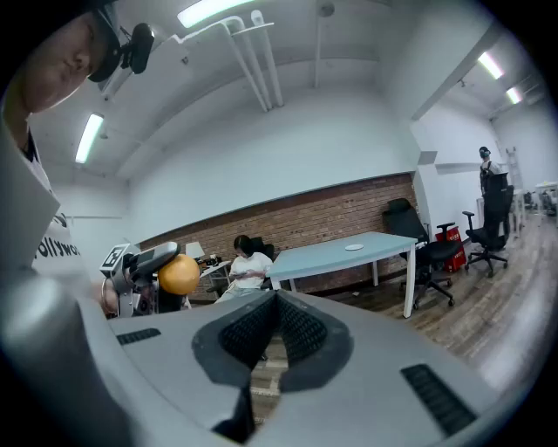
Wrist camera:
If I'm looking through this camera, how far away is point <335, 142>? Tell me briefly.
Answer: Close to 4.7 ft.
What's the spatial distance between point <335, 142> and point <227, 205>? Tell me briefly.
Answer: 5.4 ft or so.
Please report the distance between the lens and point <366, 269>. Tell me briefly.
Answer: It's about 5.0 ft away.
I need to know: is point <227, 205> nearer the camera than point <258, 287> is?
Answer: no
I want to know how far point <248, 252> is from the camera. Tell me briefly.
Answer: I'd estimate 4.5 ft.
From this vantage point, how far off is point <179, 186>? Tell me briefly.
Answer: Depth: 6.2 ft.
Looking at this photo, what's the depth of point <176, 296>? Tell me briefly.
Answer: Depth: 0.6 ft.
